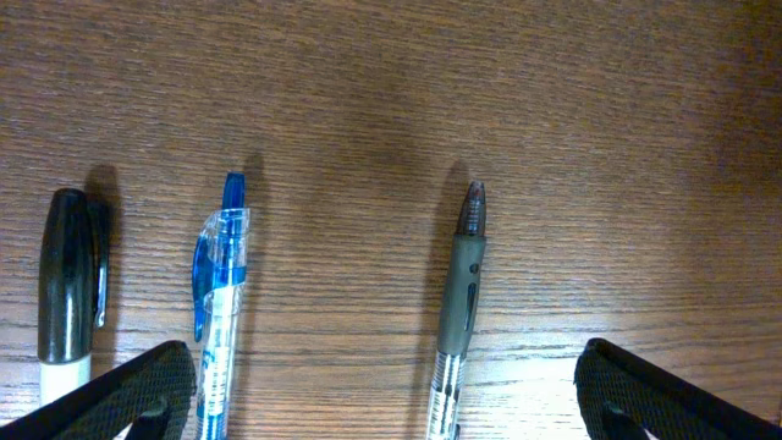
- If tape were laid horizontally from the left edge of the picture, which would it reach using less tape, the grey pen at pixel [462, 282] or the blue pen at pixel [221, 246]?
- the blue pen
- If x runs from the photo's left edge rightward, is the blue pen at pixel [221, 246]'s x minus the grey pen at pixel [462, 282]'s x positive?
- no
